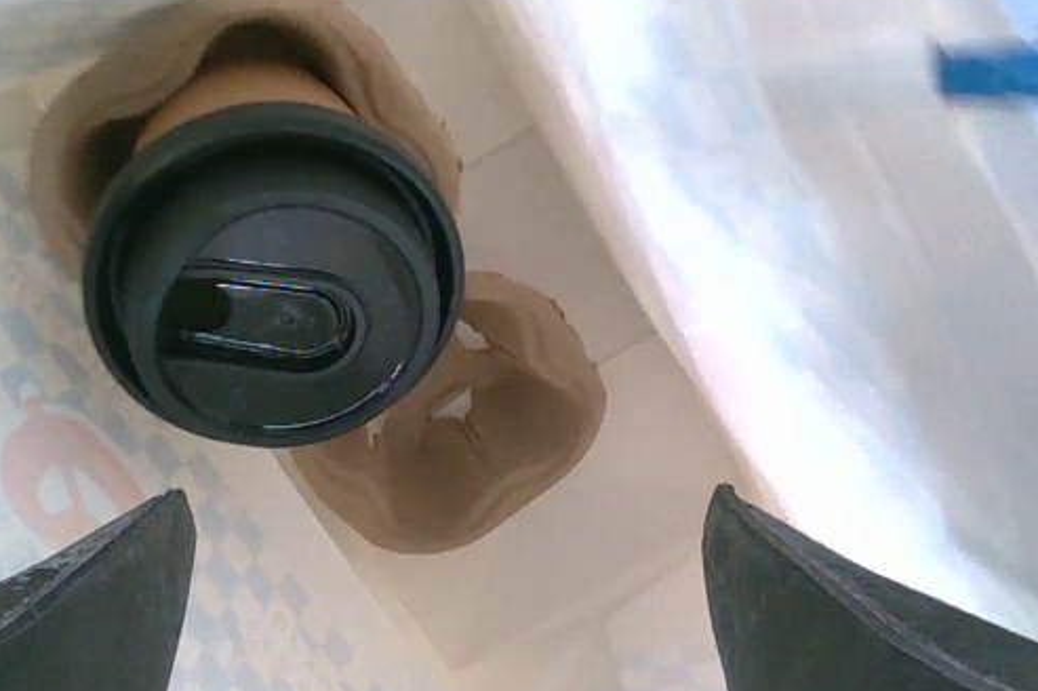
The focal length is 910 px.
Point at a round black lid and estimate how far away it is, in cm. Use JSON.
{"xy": [272, 272], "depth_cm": 20.6}
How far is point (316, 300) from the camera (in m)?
0.212
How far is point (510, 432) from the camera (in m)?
0.331
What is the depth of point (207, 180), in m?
0.198
